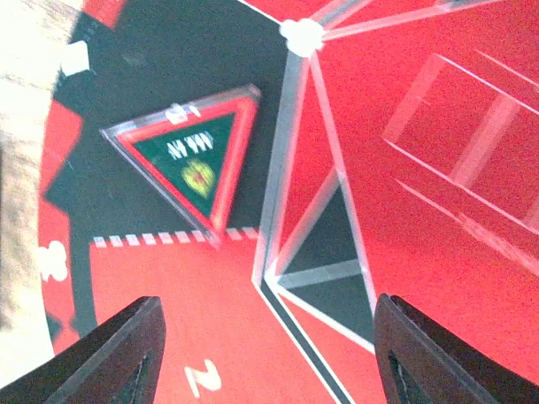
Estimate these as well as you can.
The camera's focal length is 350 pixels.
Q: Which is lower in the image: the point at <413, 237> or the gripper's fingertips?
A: the gripper's fingertips
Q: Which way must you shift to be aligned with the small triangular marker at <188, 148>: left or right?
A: left
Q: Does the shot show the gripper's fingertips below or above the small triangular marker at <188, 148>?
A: below
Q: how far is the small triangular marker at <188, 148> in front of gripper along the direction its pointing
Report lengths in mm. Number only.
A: 75
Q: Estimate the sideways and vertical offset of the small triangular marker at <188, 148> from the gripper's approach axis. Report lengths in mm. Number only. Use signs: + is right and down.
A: -36, -24
